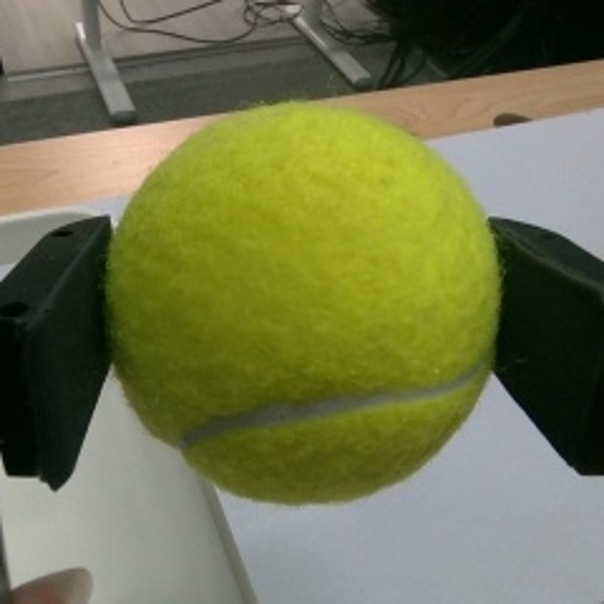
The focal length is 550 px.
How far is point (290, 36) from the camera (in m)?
2.088
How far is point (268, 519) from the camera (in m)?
0.234
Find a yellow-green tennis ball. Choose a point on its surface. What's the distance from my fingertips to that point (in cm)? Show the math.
Where the fingertips would meet: at (285, 278), depth ≈ 10.8 cm
Yellow-green tennis ball: at (303, 283), depth ≈ 7.6 cm
Forward = object depth - fingertip depth = 7.6 - 10.8 = -3.2 cm
Right of the fingertips ≈ 0.1 cm
Down from the fingertips ≈ 0.2 cm
Distance = sqrt(forward^2 + right^2 + down^2) = sqrt((-3.2)^2 + 0.1^2 + 0.2^2) = 3.2 cm
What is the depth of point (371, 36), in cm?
210.7
